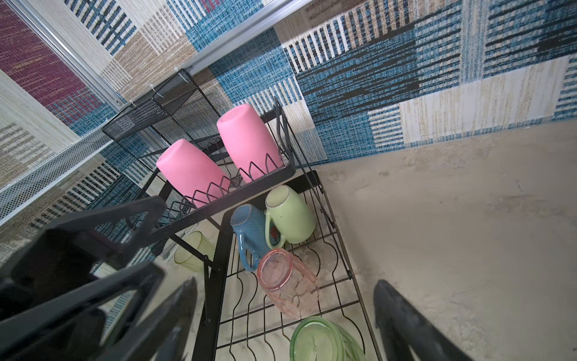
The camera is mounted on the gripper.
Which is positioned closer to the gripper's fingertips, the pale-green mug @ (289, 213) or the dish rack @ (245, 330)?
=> The pale-green mug.
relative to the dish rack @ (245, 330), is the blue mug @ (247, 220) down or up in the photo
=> Up.
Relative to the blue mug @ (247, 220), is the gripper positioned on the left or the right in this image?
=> Right.
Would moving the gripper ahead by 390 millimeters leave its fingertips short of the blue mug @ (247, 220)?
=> No.
